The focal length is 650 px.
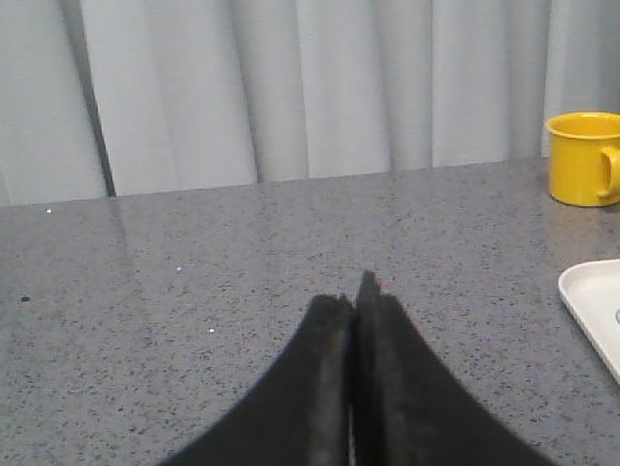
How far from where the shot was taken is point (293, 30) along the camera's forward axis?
657 mm

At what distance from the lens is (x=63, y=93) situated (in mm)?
669

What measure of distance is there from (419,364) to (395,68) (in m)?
0.62

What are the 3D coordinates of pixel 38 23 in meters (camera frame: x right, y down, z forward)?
(-0.258, -0.200, 0.640)

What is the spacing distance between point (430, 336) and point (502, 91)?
0.36m

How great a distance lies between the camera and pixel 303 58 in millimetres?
656

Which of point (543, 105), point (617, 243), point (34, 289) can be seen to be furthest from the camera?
point (543, 105)

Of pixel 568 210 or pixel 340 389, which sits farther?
pixel 568 210

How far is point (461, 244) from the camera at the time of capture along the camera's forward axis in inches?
21.07

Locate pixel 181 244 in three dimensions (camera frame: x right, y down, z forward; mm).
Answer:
(-113, 10, 591)

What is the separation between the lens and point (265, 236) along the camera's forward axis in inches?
23.28

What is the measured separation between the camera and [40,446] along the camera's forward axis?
374 millimetres

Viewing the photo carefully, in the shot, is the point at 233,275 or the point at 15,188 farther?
the point at 15,188

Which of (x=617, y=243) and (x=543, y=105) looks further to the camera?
(x=543, y=105)

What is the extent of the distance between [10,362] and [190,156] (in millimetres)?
304

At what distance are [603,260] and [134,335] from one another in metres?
0.34

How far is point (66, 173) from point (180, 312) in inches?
11.70

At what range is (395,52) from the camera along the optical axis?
0.67 metres

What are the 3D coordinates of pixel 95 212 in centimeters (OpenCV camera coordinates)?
(-21.5, -2.2, 68.2)

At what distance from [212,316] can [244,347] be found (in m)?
0.05

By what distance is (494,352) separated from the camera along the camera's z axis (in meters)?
0.40

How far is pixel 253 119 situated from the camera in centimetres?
69.9

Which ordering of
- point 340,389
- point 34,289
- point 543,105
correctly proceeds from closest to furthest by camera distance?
point 340,389 → point 34,289 → point 543,105
